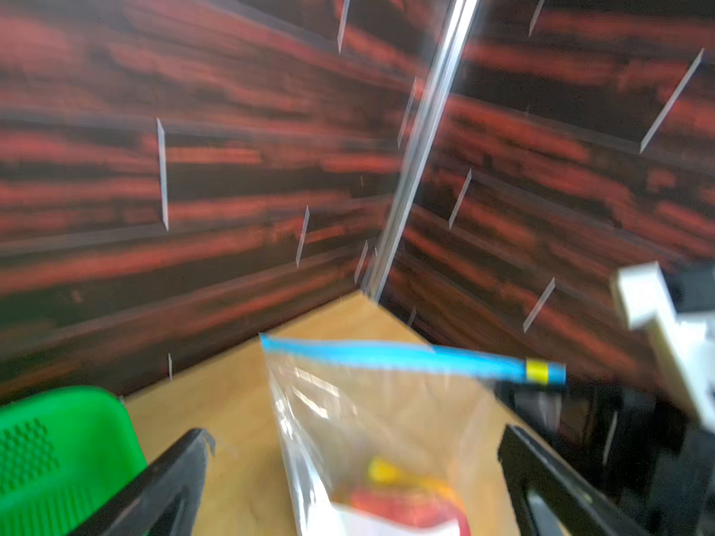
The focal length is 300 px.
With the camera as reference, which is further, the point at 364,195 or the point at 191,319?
the point at 364,195

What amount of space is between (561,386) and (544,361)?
426 mm

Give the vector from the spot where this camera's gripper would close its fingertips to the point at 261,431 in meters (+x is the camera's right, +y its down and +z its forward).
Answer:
(-0.144, 0.181, 0.354)

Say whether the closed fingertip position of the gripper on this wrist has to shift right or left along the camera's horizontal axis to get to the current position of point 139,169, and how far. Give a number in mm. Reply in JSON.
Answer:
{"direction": "left", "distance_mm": 222}

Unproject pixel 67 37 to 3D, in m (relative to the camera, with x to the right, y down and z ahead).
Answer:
(-0.224, -0.167, 0.226)

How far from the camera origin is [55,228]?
27.1cm

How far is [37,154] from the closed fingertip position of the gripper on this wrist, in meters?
0.331

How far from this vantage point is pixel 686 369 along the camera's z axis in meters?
0.175

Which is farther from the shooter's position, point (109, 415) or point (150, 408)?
point (150, 408)

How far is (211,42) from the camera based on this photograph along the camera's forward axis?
0.300 m

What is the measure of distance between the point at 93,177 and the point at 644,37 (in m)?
0.700

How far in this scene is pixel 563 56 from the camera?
49.1 cm

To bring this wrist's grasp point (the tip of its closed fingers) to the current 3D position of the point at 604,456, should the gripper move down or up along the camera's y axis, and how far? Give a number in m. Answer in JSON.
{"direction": "down", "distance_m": 0.060}

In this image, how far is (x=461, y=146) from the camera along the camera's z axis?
2.018 ft

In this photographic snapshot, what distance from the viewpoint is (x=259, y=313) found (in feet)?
1.856

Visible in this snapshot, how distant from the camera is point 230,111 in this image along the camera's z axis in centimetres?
34.5

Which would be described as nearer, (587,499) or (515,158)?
(587,499)

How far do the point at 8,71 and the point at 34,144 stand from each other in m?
0.047

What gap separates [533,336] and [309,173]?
1.665 ft

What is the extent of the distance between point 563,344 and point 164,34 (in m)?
0.706

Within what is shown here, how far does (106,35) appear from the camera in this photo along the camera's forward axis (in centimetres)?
24.2

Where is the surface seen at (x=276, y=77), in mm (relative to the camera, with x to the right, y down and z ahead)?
(-100, -220, 369)

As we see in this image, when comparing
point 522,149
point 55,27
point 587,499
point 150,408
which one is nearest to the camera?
point 587,499

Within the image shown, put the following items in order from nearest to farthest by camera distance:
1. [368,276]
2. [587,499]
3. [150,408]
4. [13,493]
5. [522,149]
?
[587,499] → [13,493] → [150,408] → [522,149] → [368,276]

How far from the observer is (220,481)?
38.2cm

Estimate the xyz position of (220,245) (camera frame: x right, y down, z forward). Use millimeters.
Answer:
(-196, -30, 423)

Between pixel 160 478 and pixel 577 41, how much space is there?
26.53 inches
